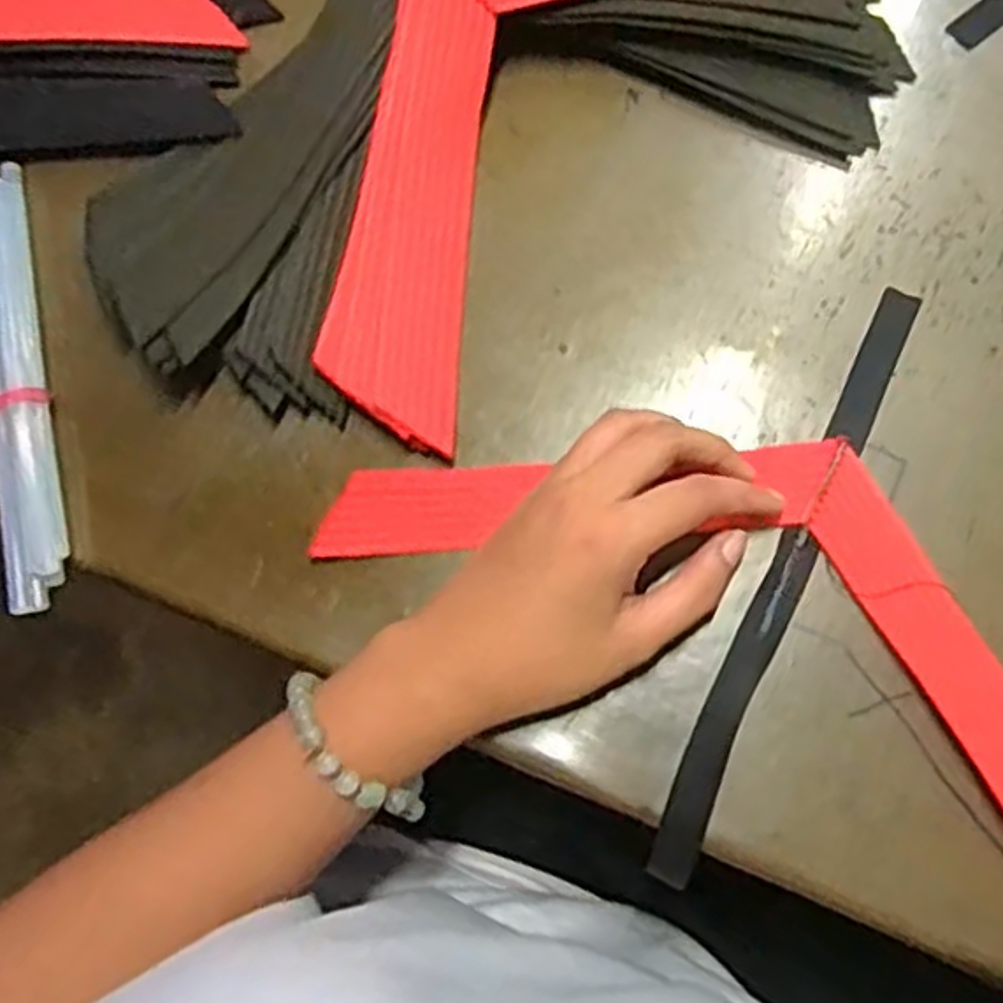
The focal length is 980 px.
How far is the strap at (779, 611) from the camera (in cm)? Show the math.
Opposite edges: (897, 290), (661, 882)
Actual span ≈ 25.3 cm
Apparent span = √((897 − 661)² + (882 − 290)²) = 637 px
Distance = focal length × actual span ÷ apparent span = 980 × 25.3 ÷ 637 = 38.9 cm
